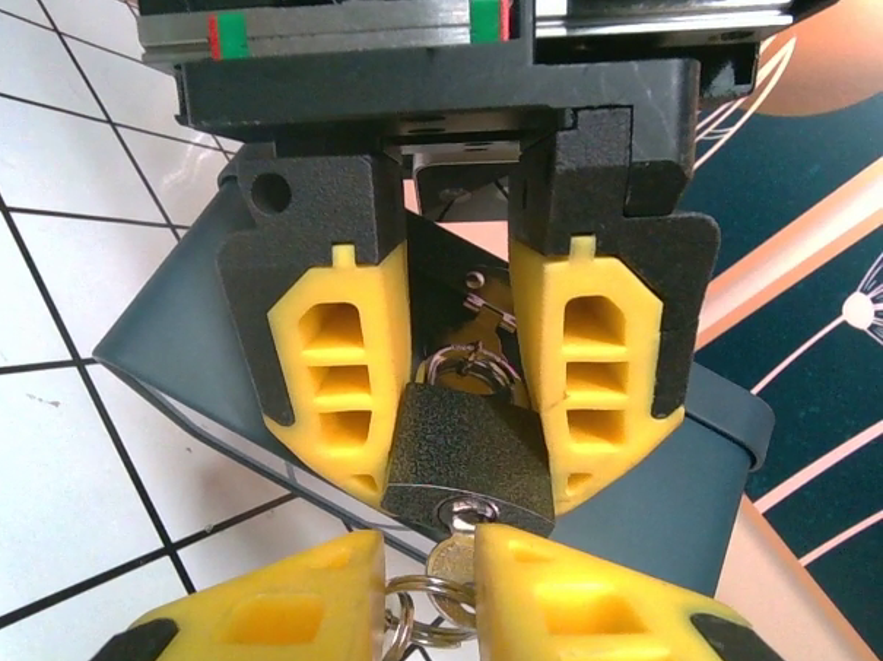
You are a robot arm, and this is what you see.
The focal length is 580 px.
Is the thin shackle located at column 460, row 365 or the small dark padlock located at column 470, row 453 located closer to the gripper's fingertips?
small dark padlock

Down or up: in the picture, where is the grey key located at column 456, row 547 compared with the thin shackle located at column 460, row 365?
down

